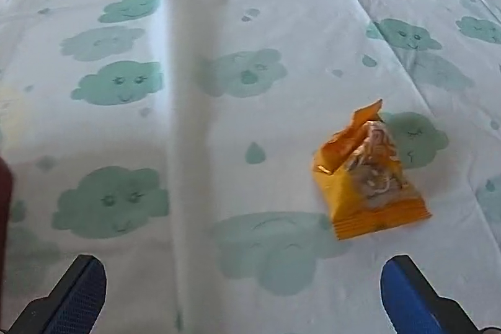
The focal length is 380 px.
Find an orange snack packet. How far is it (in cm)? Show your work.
Position in the image: (358, 172)
Endpoints: (342, 130), (385, 228)
Size in the image = sqrt((385 - 342)**2 + (228 - 130)**2) = 107 px
Actual size ~ 5.3 cm
Distance from the camera = focal length * actual size / size in the image = 380 * 5.3 / 107 = 18.8 cm
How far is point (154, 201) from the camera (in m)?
0.195
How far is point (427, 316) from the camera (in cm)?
7.8
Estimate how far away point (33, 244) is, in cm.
17.7
